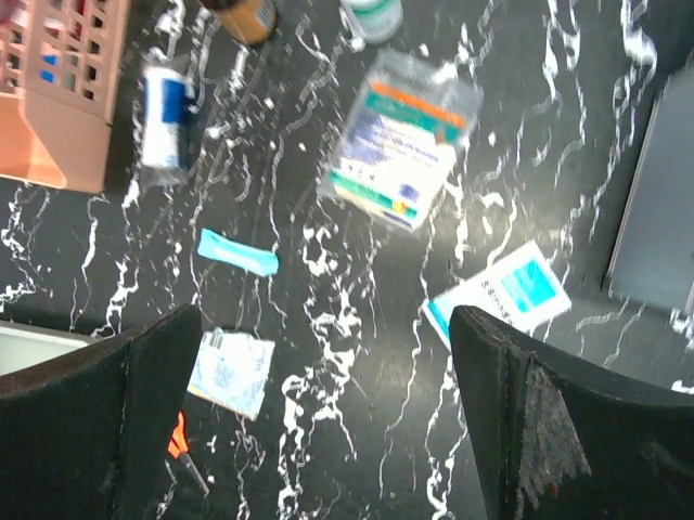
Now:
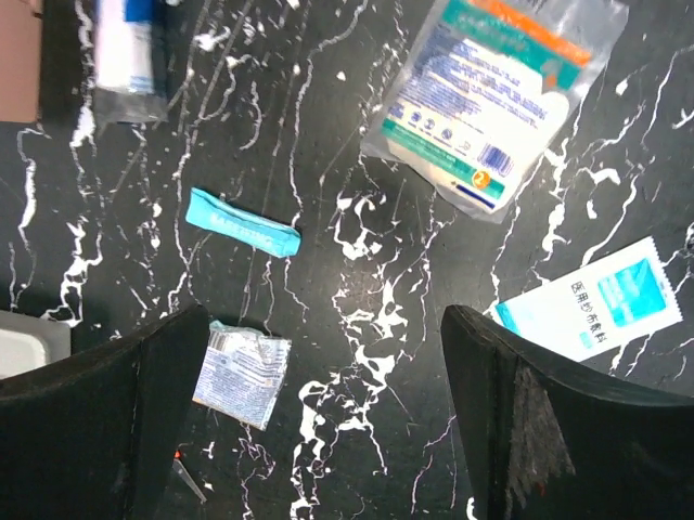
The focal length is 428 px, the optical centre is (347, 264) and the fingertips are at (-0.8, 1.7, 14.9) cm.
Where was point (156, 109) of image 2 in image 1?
[180, 177]
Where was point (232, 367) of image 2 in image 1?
[229, 364]
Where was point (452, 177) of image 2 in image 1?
[379, 207]
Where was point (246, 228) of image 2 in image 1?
[240, 255]
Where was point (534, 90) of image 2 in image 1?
[429, 144]
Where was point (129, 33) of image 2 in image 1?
[164, 129]
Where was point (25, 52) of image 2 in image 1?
[98, 147]
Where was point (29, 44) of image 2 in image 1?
[101, 143]
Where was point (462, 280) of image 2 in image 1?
[399, 285]
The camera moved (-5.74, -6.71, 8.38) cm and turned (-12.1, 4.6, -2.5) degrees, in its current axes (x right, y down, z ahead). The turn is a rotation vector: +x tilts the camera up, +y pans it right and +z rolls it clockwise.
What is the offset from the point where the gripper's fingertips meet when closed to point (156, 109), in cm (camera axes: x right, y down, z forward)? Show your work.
Same point in image 1: (180, 177)
Lens distortion: small
Corrected for the turn = (180, 177) rotated by (12.1, -4.6, 2.5) degrees = (131, 63)
Disparity in y = 63 - 109 = -46 px
Pixels from centre = 63 - 264 = -201 px
Depth = (focal length * move down - pixels from centre * move ahead) / disparity = (428 * (-6.71) - (-201) * 8.38) / (-46) = (-2871.88 - (-1684.38)) / (-46) = -1187.5 / (-46) = 25.8 cm
Right of the camera = (x - centre x) * depth / focal length = (156 - 347) * 25.8 / 428 = -11.5 cm
Down from the camera = (y - centre y) * depth / focal length = (109 - 264) * 25.8 / 428 = -9.3 cm
Offset = (right, down, depth) - fingertips = (-11.5, -9.3, 25.8) - (-0.8, 1.7, 14.9) = (-10.7, -11.0, 10.9) cm
Between the fingers? no
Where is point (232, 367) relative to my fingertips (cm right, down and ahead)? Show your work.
Same point in image 1: (229, 364)
Lens distortion: small
Corrected for the turn = (229, 364) rotated by (12.1, -4.6, 2.5) degrees = (192, 267)
Disparity in y = 267 - 367 = -100 px
Pixels from centre = 267 - 264 = 3 px
Depth = (focal length * move down - pixels from centre * move ahead) / disparity = (428 * (-6.71) - 3 * 8.38) / (-100) = (-2871.88 - 25.14) / (-100) = -2897.02 / (-100) = 29.0 cm
Right of the camera = (x - centre x) * depth / focal length = (232 - 347) * 29.0 / 428 = -7.8 cm
Down from the camera = (y - centre y) * depth / focal length = (367 - 264) * 29.0 / 428 = 7.0 cm
Offset = (right, down, depth) - fingertips = (-7.8, 7.0, 29.0) - (-0.8, 1.7, 14.9) = (-7.0, 5.3, 14.1) cm
Between the fingers? no
